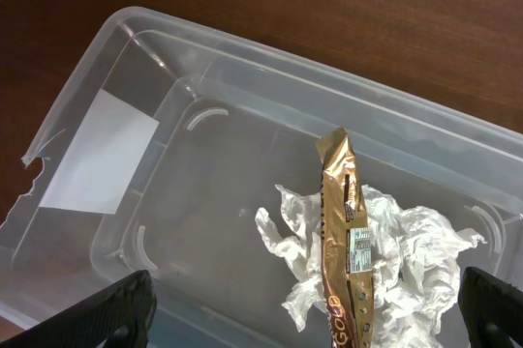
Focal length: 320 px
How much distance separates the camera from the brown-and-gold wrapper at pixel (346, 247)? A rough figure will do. 210 millimeters.
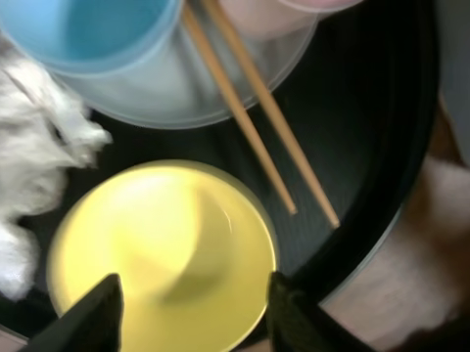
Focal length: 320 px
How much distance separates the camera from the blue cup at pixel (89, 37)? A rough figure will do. 193 millimeters.
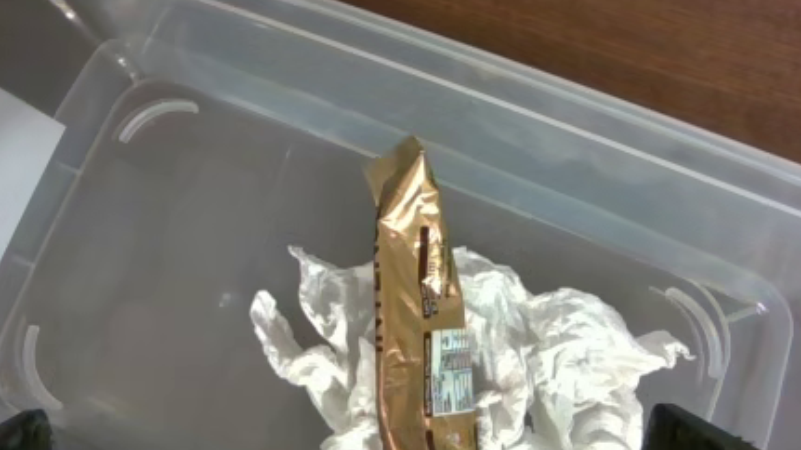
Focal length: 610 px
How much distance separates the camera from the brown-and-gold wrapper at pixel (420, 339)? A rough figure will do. 211 millimeters.
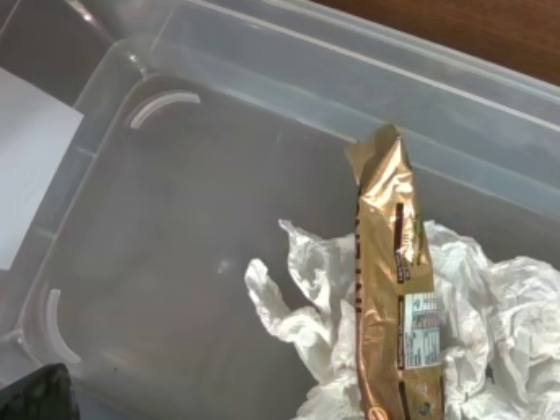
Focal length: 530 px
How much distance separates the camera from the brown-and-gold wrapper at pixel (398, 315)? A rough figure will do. 211 millimeters.
